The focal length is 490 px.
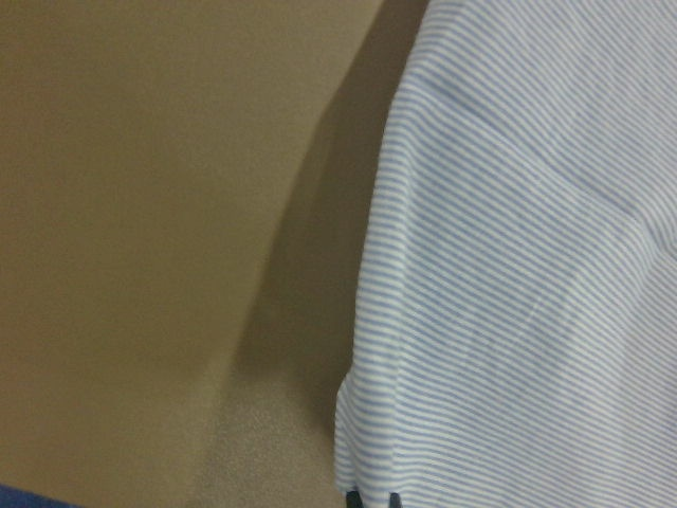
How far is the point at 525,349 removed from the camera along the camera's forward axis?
0.181m

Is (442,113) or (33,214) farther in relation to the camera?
(442,113)

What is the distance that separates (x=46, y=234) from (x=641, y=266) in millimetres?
211

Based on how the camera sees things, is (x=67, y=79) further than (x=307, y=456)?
No

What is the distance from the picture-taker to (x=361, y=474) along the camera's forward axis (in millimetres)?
139

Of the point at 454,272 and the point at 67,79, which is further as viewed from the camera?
the point at 454,272

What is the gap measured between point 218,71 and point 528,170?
105 millimetres

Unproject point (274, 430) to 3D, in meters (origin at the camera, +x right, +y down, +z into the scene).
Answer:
(-0.021, 0.058, 0.164)

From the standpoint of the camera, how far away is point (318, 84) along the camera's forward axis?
0.494ft

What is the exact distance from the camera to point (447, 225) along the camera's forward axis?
162 millimetres

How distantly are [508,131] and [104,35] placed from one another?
124 mm

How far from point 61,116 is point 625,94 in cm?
18.9

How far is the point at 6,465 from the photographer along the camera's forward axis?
0.138 m

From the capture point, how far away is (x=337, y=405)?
5.83 inches

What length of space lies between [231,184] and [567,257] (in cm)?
12.2

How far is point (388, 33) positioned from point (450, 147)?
4.1 cm

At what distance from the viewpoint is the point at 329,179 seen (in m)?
0.157

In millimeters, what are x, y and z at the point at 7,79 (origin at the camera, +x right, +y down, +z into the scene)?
(-84, -45, 124)

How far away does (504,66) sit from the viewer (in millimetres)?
158

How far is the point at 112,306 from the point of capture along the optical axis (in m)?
0.141

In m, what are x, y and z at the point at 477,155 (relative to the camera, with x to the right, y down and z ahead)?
(0.045, -0.033, 0.160)
